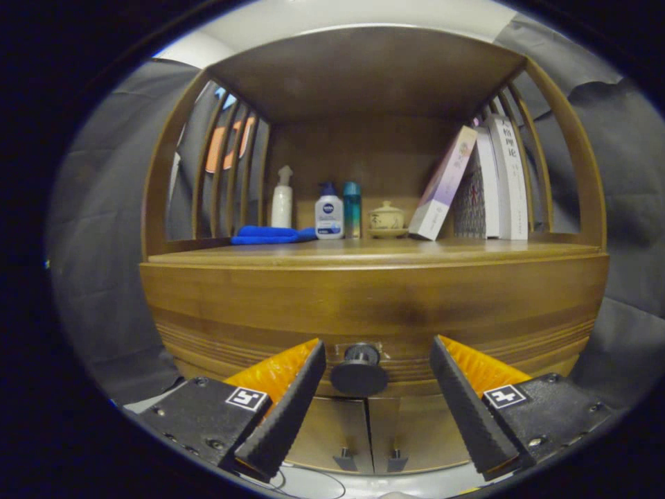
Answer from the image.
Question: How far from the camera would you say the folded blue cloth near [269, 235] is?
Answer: approx. 40.8 cm

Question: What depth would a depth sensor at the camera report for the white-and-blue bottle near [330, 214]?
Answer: approx. 48.7 cm

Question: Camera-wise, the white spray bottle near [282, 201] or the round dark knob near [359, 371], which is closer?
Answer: the round dark knob

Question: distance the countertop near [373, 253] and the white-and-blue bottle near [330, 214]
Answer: approx. 33.4 cm

